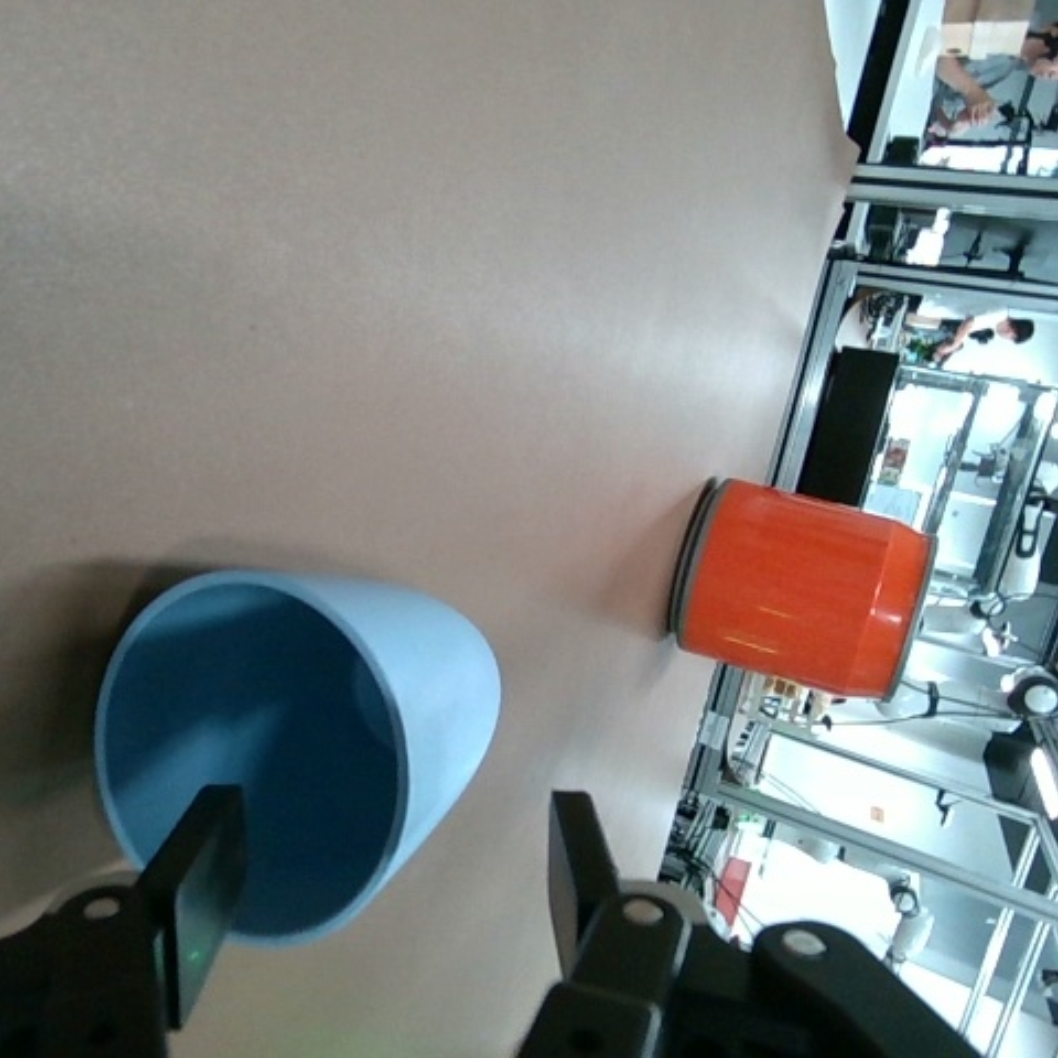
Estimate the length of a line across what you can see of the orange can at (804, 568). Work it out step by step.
Physical size ≈ 17.0 cm
Opposite edges: (773, 676), (824, 500)
Size in pixels = √((824 - 773)² + (676 - 500)²) = 183 px
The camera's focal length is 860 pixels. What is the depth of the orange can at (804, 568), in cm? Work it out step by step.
Depth = focal length · physical size / size in pixels = 860 · 17.0 / 183 = 79.9 cm
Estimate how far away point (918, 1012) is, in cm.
9.6
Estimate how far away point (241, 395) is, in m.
0.21
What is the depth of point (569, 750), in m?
0.60
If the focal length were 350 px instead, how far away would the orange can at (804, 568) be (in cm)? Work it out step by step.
Depth = focal length · physical size / size in pixels = 350 · 17.0 / 183 = 32.5 cm
